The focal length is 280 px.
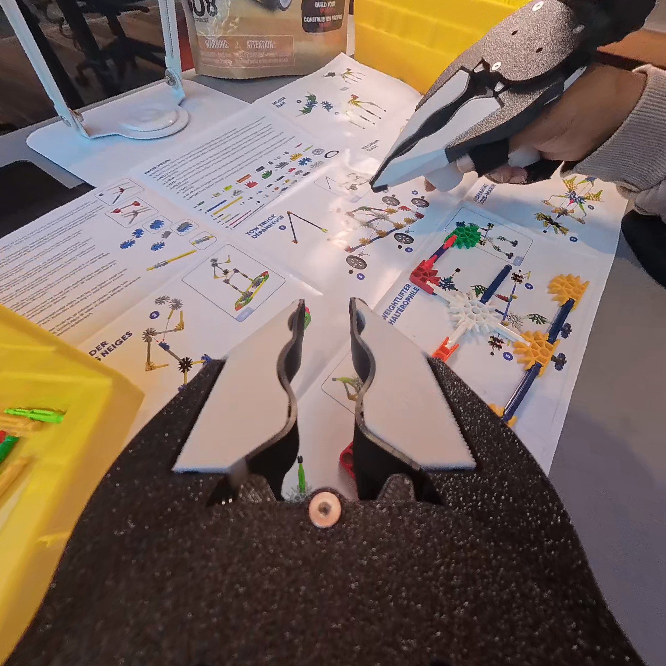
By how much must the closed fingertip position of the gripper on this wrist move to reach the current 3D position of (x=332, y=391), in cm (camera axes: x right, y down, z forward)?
(-0.1, 5.3, 3.1)

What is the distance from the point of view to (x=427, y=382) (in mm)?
87

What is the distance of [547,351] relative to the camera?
0.200m

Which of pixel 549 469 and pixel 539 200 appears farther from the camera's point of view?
pixel 539 200

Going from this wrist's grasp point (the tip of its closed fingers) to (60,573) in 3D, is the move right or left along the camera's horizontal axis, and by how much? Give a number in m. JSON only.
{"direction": "left", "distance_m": 0.046}

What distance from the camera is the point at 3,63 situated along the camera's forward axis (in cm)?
203.0

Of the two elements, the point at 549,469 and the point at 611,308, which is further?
the point at 611,308

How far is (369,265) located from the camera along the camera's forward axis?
0.792ft

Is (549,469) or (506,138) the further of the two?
(506,138)

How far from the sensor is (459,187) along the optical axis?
30.3 cm

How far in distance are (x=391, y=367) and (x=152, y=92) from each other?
0.502m

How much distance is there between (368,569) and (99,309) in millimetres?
245

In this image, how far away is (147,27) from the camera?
210.8 centimetres

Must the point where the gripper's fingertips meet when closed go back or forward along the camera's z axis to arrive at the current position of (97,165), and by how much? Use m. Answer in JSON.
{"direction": "forward", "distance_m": 0.139}

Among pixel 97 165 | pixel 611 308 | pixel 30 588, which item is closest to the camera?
pixel 30 588

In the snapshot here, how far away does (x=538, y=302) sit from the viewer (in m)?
0.229

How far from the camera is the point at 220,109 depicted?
361mm

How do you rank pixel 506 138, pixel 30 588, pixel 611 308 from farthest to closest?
pixel 611 308
pixel 506 138
pixel 30 588

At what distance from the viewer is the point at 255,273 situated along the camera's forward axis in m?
0.230

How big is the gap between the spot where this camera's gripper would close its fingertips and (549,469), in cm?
16.0

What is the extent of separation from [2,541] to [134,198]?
27.5 cm

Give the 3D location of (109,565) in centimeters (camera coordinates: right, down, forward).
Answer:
(-3.8, 4.0, 4.8)

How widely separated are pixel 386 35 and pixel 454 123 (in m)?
0.326

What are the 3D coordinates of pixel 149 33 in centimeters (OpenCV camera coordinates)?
(-134.7, -219.4, 204.9)

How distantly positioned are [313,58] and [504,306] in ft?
1.532

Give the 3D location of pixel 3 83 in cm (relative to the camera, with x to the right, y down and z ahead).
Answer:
(-222.1, -168.4, 188.2)

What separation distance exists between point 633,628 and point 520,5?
0.715 meters
